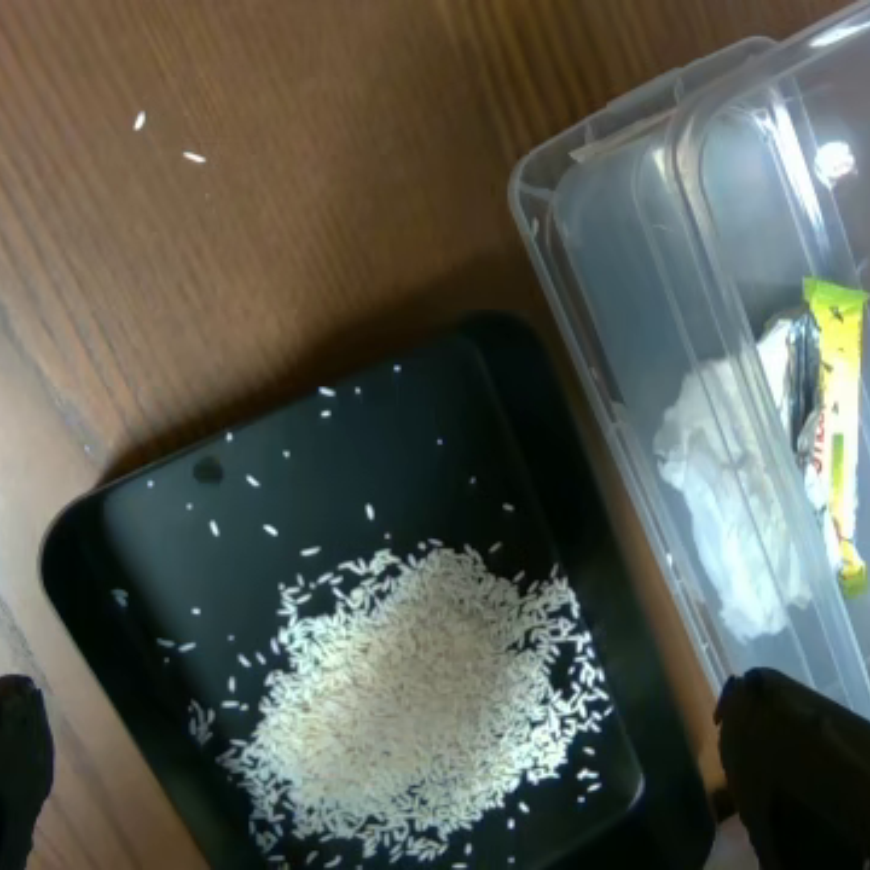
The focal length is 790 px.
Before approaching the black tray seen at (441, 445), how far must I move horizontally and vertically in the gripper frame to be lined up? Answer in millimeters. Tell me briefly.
It's 25 mm to the right and 72 mm down.
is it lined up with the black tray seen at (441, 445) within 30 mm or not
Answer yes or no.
No
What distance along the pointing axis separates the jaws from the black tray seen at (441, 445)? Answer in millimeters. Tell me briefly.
Close to 216 mm.
